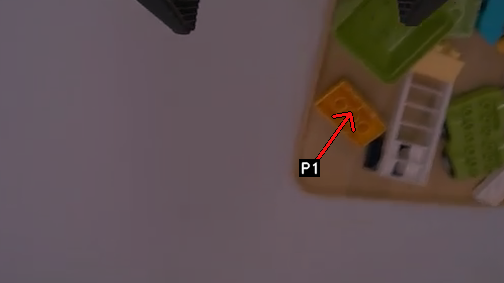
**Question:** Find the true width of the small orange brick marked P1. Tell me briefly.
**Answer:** Roughly 0.034 m.

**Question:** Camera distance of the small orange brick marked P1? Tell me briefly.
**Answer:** 0.338 m or so.

